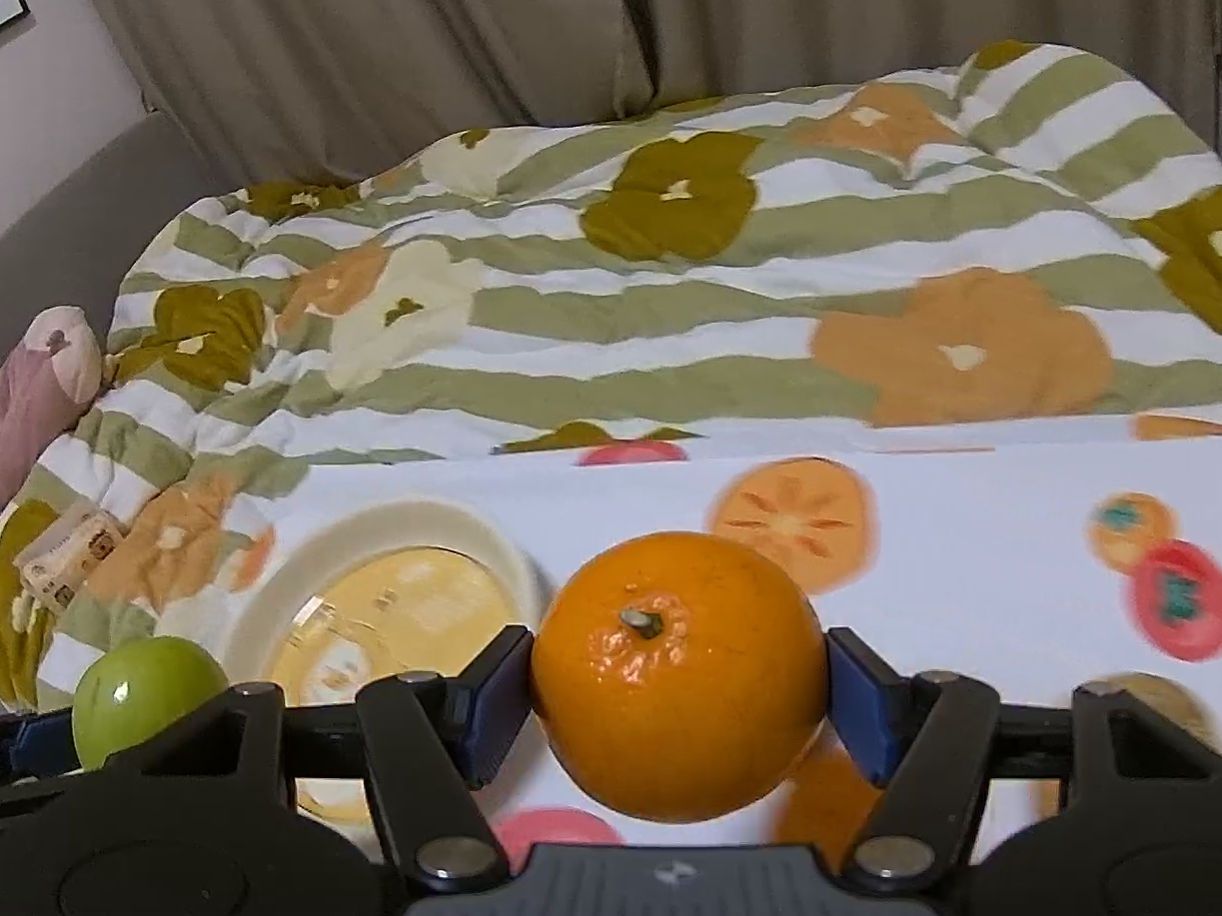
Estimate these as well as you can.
Determine the physical width of the orange. Give it in centimetres. No need to be exact. 5 cm
How far is the plate from where the picture was taken (centimetres)? No need to be exact. 41 cm
